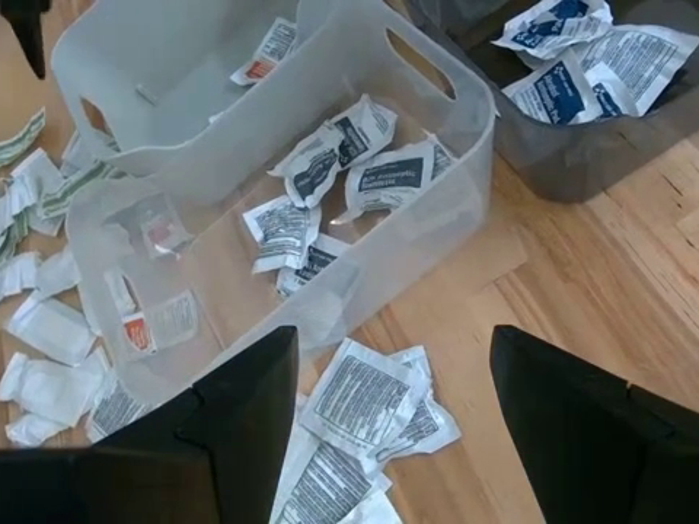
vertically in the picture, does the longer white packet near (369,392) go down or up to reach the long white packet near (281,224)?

up

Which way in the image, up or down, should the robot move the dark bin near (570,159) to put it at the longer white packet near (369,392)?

down

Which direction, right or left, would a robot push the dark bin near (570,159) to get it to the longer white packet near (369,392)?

left

